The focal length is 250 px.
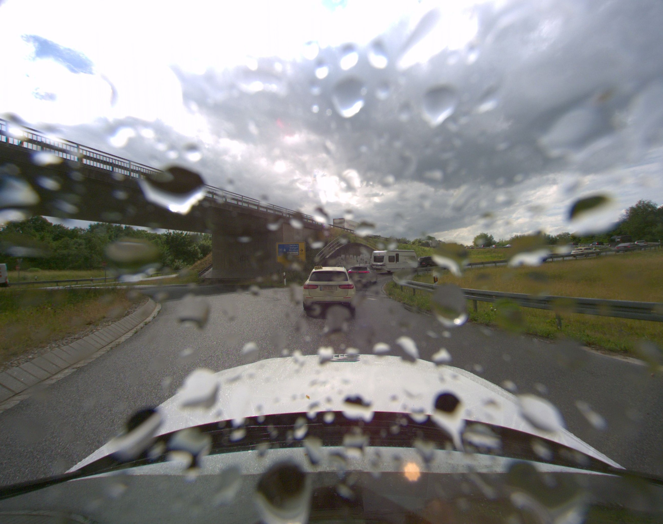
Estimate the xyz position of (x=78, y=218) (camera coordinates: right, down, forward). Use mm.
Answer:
(-19309, -3080, 18598)

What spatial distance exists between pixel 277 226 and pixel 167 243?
63494 millimetres

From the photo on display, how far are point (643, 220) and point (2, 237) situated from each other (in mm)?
146557

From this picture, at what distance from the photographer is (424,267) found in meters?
25.1

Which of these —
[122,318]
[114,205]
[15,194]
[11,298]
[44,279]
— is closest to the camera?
[122,318]

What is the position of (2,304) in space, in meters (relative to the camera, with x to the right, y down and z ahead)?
(-10.90, 1.42, 8.11)

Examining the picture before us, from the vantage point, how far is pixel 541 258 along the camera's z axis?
33.0m

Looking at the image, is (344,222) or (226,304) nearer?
(226,304)

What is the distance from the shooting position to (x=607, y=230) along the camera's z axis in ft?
242

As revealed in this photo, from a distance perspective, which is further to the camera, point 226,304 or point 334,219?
point 334,219

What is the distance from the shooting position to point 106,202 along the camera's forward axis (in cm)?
1431

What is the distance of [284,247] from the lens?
22351mm

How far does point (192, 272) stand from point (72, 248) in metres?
42.2

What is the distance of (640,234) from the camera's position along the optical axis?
64814mm

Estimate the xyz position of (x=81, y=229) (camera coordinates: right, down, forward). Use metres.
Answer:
(-77.28, -9.39, 75.23)

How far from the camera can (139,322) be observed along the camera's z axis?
663 centimetres

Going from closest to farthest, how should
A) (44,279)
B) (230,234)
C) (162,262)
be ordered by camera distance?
(230,234), (44,279), (162,262)

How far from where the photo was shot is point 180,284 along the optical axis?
2714cm

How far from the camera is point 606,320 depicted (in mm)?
6482

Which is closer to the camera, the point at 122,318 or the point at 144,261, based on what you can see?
the point at 122,318

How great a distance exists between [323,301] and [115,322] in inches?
203

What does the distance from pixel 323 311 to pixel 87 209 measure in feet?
56.4

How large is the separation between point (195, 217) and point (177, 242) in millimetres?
64700
